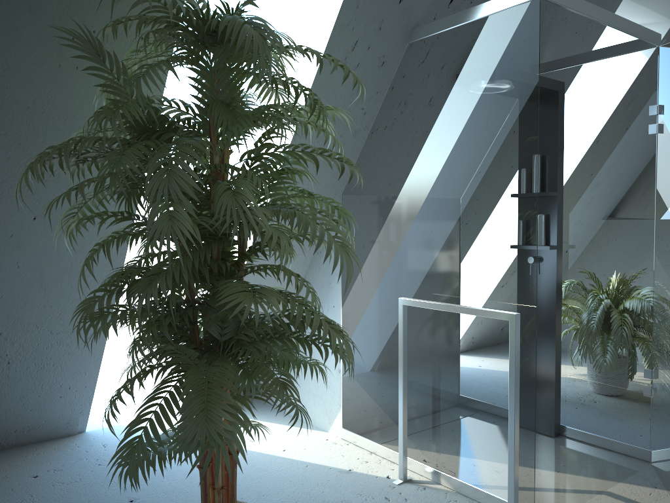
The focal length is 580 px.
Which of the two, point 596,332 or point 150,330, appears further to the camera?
point 596,332

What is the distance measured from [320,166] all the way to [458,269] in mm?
915

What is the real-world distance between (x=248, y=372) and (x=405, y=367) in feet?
3.82

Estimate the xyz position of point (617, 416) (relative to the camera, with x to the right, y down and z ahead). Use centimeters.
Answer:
(148, 86, 304)

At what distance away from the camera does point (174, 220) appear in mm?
1404

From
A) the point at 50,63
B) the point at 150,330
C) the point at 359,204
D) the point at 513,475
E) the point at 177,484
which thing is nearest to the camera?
the point at 150,330

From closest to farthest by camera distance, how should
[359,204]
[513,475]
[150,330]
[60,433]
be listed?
[150,330]
[513,475]
[359,204]
[60,433]

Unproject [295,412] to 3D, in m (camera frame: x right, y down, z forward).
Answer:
(-0.14, 0.57, 2.04)

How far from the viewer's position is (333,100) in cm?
275

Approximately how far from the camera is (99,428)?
135 inches

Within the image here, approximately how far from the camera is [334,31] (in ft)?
8.24

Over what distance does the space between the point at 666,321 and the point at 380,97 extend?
5.56 feet

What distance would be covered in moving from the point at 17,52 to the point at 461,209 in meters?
1.79

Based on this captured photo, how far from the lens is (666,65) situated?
2676 mm

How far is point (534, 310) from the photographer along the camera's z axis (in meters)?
2.26

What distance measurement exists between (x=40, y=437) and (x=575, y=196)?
10.6 ft

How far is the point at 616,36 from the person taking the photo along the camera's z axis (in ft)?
13.3

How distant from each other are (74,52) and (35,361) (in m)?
1.59

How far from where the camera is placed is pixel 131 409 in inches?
146

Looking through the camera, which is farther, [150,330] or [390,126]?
[390,126]

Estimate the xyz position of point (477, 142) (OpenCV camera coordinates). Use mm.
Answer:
(602, -461, 2454)

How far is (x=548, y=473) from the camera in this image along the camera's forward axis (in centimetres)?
280

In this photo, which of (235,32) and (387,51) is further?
(387,51)
